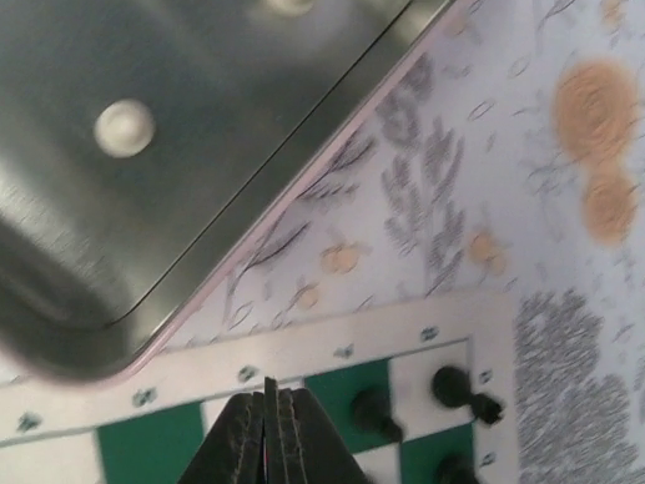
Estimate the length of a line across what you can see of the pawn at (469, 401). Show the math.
Actual size ≈ 2.8 cm
Endpoints: (437, 373), (493, 423)
Apparent size = sqrt((493 - 437)^2 + (423 - 373)^2) = 75 px
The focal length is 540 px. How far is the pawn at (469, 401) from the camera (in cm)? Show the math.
Distance = focal length * actual size / apparent size = 540 * 2.8 / 75 = 20.2 cm
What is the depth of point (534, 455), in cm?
23.7
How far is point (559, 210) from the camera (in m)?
0.226
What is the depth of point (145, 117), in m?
0.168
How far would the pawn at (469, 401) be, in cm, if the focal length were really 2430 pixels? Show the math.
Distance = focal length * actual size / apparent size = 2430 * 2.8 / 75 = 90.7 cm
